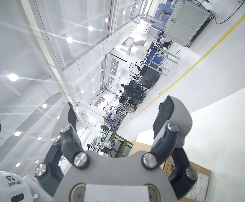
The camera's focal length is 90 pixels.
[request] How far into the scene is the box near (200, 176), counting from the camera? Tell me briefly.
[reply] Close to 23.3 centimeters.
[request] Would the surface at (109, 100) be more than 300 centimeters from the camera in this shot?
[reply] yes
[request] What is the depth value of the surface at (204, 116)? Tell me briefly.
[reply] About 36.6 centimeters from the camera.
